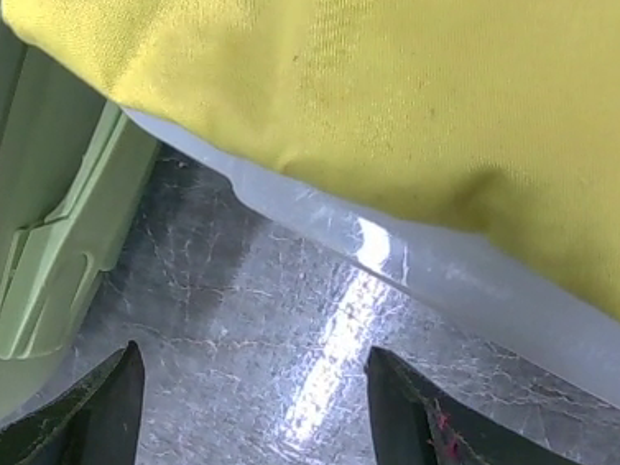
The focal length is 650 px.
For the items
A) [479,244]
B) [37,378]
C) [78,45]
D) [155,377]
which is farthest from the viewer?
[155,377]

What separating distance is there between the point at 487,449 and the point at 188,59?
0.088m

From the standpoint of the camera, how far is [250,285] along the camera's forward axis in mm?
258

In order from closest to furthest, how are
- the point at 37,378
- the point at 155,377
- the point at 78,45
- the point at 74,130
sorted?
the point at 78,45, the point at 74,130, the point at 37,378, the point at 155,377

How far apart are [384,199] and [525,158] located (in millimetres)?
24

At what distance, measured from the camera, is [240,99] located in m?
0.121

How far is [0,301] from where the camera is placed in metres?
0.195

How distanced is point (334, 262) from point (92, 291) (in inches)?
3.57

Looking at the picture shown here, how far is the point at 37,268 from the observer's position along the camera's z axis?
195mm

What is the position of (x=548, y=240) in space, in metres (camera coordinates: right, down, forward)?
(0.036, 0.001, 0.101)

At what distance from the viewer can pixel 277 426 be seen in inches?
9.99

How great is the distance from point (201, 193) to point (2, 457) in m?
0.193

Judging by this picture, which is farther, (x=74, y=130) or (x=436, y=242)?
(x=74, y=130)

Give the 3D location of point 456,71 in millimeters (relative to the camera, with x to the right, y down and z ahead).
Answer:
(23, -25, 105)

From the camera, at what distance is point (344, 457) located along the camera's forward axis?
0.794 feet

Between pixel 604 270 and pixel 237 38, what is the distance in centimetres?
7.5

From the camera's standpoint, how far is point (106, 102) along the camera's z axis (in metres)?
0.187

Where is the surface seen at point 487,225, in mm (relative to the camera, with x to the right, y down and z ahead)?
(29, -1, 106)

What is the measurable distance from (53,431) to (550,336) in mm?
82

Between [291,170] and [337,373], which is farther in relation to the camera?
[337,373]

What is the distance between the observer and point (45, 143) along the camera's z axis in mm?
182

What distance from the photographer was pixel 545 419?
8.40 inches

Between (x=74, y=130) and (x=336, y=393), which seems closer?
(x=74, y=130)
